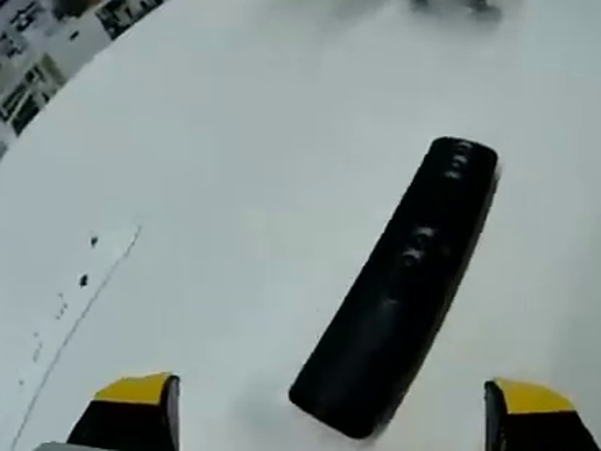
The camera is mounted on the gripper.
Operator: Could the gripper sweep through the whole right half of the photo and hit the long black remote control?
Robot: yes
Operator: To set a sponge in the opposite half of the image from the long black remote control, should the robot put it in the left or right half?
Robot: left
